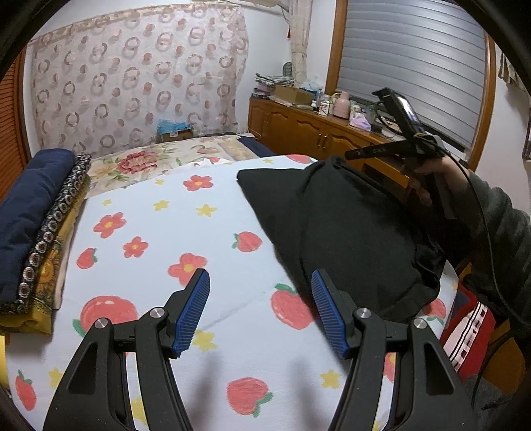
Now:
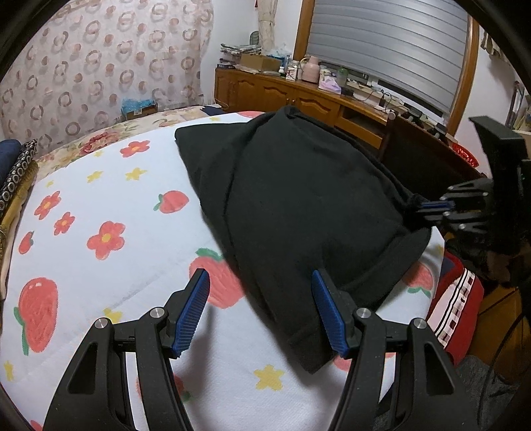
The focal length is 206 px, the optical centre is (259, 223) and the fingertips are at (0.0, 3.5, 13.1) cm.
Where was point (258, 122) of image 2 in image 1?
[311, 171]
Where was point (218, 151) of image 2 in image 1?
[286, 199]
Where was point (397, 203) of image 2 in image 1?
[422, 248]
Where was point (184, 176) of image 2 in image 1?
[253, 218]
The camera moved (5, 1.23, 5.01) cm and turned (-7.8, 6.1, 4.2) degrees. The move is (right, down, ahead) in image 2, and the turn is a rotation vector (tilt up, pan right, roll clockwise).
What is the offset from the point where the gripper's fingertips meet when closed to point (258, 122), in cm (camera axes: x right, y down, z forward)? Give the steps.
In image 1: (311, 171)
Lens distortion: too large to triangulate
Depth by eye ~ 24.9 cm
Right of the camera ~ 0.0 cm
Down from the camera ~ -13.4 cm
Offset = (right, down, depth) - fingertips = (0.0, -13.4, 24.9) - (0.0, 3.5, 13.1) = (0.0, -16.9, 11.8) cm
Between the fingers? no
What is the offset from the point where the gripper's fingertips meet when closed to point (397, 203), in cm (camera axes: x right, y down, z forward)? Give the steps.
In image 1: (422, 248)
Lens distortion: too large to triangulate
Depth by eye ~ 21.1 cm
Right of the camera ~ 17.1 cm
Down from the camera ~ -2.5 cm
Offset = (right, down, depth) - fingertips = (17.1, -2.5, 21.1) - (0.0, 3.5, 13.1) = (17.1, -6.0, 8.0) cm
Between the fingers? no
